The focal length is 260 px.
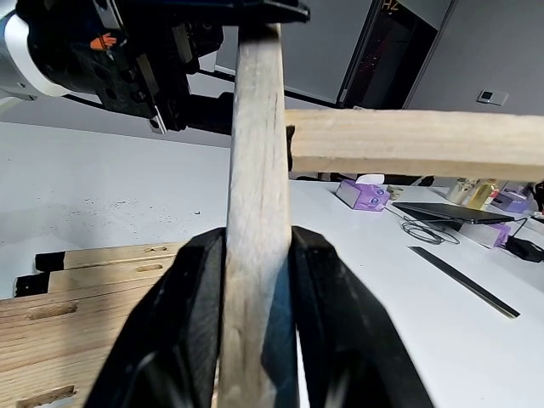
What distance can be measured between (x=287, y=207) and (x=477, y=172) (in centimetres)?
9.1

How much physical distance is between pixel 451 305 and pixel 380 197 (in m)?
0.367

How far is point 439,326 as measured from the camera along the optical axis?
396 mm

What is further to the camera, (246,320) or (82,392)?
(82,392)

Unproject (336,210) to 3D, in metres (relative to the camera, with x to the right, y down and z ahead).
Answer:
(0.185, -0.022, 0.688)

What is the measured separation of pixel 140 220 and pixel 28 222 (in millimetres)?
141

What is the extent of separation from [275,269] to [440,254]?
0.679 metres

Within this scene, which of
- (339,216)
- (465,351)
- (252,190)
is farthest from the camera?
(339,216)

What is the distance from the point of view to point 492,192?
96.4 centimetres

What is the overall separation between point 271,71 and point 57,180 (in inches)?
19.85

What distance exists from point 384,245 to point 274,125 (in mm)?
555

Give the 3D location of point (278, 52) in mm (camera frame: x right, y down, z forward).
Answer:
(6, -79, 123)

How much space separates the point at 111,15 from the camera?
11.3 centimetres

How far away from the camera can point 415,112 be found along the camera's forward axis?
0.125 m

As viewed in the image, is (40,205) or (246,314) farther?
(40,205)

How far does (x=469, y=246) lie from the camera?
0.713 metres

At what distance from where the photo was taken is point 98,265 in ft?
1.006

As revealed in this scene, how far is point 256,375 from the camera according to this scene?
7.0cm

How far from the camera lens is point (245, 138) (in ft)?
0.341

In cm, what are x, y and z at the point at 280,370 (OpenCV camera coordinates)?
(0.4, 4.1, 7.0)

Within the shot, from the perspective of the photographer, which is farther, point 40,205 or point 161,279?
point 40,205

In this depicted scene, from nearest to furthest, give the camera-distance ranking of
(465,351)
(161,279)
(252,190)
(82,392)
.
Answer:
(161,279) → (252,190) → (82,392) → (465,351)

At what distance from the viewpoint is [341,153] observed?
12.0 cm
